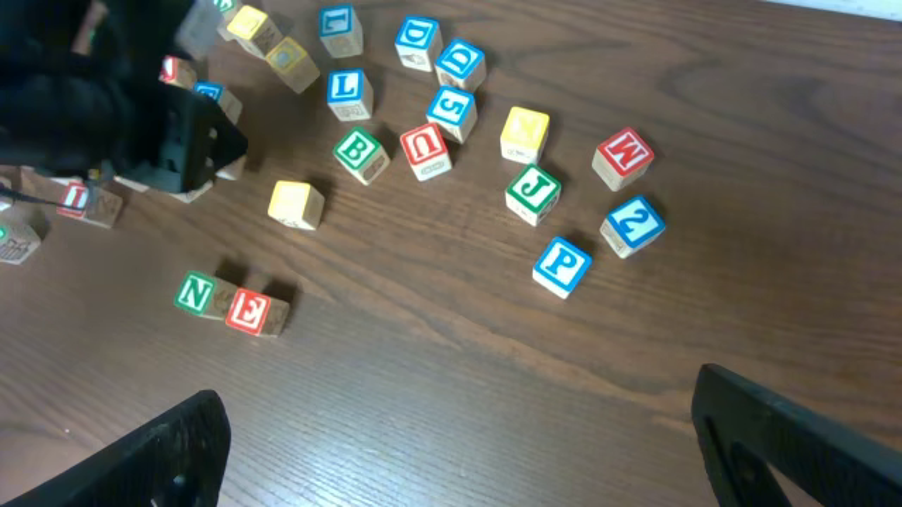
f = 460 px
In Hebrew reading order, which of the blank yellow cube at pixel x=251, y=27 or the yellow block at pixel x=524, y=131 would be read first?

the yellow block

Picture a shutter sliding up over the image from the bottom. Which gets covered first: the blank yellow cube at pixel x=251, y=27 or the yellow-faced cube at pixel x=296, y=203?

the yellow-faced cube

If a divider is placed between the yellow block at pixel x=524, y=131 and the yellow-faced cube at pixel x=296, y=203, on which side of it in the image does the yellow-faced cube at pixel x=296, y=203 end up, left or right?

left

